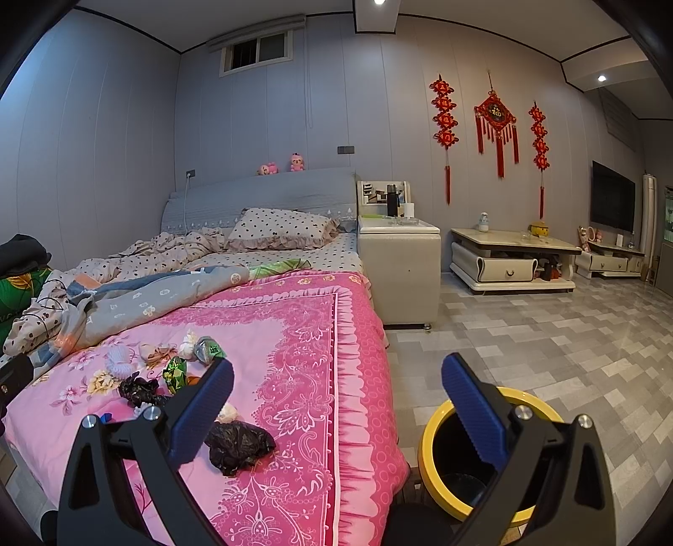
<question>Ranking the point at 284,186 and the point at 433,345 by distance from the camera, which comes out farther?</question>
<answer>Farther: the point at 284,186</answer>
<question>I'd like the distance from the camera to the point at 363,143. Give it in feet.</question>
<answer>I'd estimate 7.2 feet.</answer>
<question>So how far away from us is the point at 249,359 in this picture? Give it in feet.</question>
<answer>Estimated at 1.6 feet.</answer>
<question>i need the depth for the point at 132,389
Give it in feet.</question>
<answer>It's roughly 1.1 feet from the lens.</answer>
